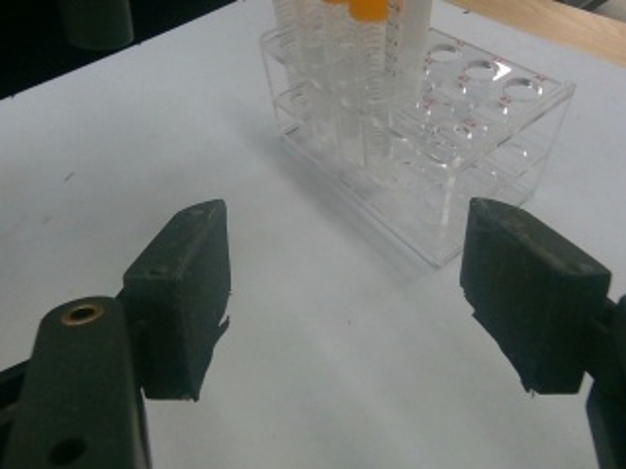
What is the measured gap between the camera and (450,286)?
21.8 cm

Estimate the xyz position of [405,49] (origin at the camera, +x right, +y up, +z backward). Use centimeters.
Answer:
(3.9, 7.8, -17.8)

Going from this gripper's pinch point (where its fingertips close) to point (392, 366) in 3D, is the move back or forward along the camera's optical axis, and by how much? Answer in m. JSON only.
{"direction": "forward", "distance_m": 0.084}

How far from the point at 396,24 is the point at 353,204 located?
114mm

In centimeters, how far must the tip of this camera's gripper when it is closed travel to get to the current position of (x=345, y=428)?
10.4

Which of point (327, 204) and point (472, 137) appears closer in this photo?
point (472, 137)

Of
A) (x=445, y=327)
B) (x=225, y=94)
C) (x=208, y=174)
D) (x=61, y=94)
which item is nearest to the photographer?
(x=445, y=327)

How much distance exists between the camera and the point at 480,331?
7.91 inches

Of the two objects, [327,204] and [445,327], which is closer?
[445,327]

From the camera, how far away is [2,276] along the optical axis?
10.17 inches

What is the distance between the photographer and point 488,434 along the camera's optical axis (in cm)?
17.3

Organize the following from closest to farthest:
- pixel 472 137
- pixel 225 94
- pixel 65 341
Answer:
1. pixel 65 341
2. pixel 472 137
3. pixel 225 94

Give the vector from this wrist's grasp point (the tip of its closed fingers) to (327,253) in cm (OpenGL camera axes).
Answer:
(-0.1, -0.4, -12.8)

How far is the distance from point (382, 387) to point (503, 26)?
33.1 centimetres

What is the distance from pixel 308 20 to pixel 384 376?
0.584 feet

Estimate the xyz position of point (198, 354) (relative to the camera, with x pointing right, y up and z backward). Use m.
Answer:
(-0.022, -0.023, -0.080)

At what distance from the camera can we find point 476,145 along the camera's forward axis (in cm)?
17.5

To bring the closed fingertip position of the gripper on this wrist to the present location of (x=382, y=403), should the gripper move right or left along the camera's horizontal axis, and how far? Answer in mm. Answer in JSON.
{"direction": "right", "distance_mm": 21}

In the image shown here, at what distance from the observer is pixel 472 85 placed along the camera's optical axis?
20.4cm

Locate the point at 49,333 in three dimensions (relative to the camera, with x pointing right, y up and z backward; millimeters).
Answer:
(-41, -15, -66)

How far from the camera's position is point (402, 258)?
232mm

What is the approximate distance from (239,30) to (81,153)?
196mm

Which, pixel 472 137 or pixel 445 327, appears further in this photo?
pixel 445 327

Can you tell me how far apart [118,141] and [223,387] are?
0.726ft

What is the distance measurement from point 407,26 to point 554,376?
14.2 cm

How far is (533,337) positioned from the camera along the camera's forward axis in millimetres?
79

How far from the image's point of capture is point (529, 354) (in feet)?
0.26
